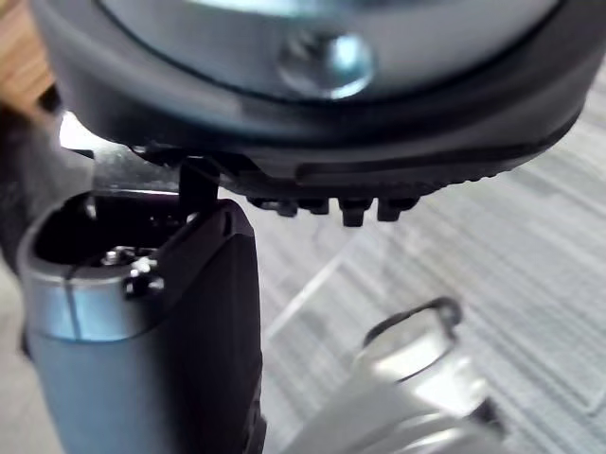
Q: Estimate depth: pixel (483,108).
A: 5.2cm
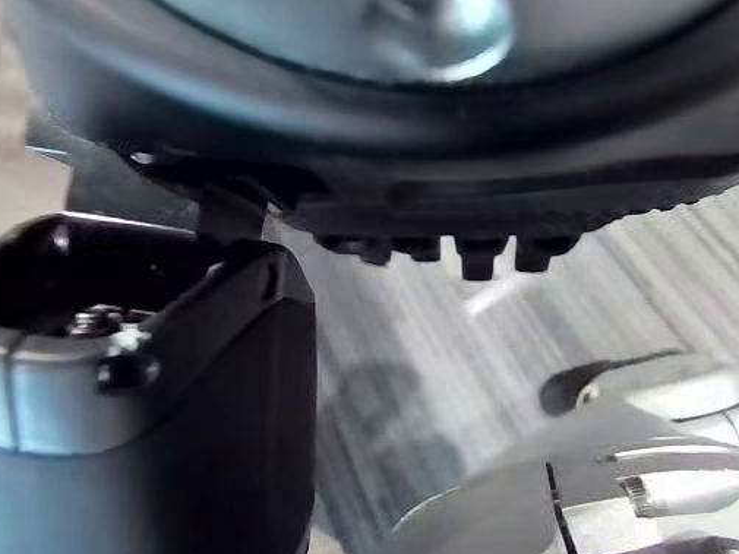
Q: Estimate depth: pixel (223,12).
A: 4.8cm
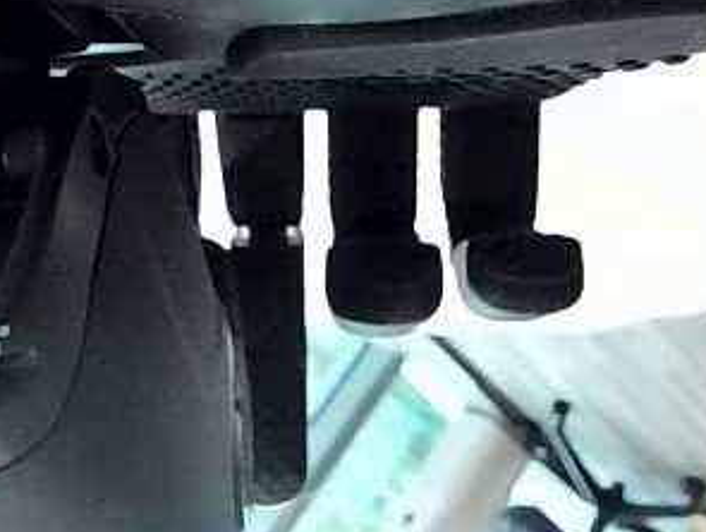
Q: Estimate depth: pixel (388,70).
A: 7.4cm
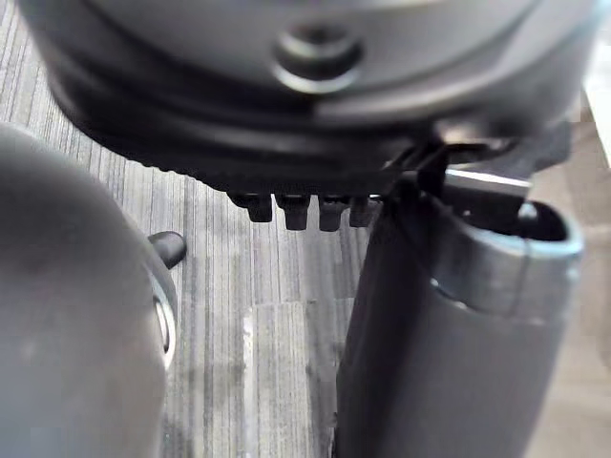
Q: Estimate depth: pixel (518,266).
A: 4.3cm
